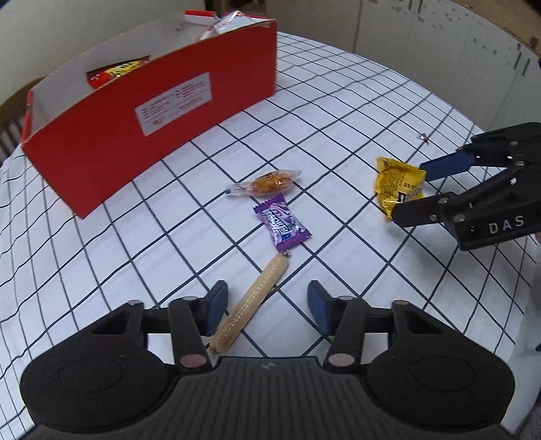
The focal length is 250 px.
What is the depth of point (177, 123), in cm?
22.5
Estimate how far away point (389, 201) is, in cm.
19.5
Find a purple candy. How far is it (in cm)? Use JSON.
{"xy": [286, 229], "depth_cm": 18.9}
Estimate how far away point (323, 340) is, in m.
0.154
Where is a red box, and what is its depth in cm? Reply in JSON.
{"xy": [89, 141], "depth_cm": 16.3}
